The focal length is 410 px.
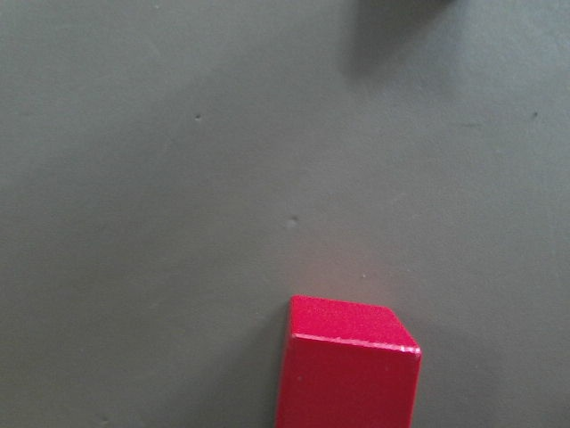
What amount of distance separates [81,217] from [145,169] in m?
0.038

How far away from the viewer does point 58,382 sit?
0.659 feet

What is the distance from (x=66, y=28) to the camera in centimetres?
18.7

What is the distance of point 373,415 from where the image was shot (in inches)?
5.88

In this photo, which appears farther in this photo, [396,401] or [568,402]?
[568,402]

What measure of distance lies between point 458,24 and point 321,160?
86 mm

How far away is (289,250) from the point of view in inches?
7.66

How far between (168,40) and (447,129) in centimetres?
13.3

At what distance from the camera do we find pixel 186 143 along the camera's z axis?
0.626 feet

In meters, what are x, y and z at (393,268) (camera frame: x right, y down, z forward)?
(0.051, 0.025, 0.195)

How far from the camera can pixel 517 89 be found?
0.188 meters

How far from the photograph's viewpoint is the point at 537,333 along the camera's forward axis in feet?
0.646

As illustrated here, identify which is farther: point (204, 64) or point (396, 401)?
point (204, 64)

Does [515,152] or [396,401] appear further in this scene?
[515,152]

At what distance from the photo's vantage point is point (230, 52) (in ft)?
0.615

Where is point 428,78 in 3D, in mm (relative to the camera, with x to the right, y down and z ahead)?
(65, -63, 187)

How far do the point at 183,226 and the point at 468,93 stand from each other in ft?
0.472

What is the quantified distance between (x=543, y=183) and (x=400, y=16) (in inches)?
3.96

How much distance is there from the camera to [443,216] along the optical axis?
0.193 m

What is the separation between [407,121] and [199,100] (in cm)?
9.6

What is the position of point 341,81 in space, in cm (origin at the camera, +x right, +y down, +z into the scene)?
(2.5, -6.1, 18.8)
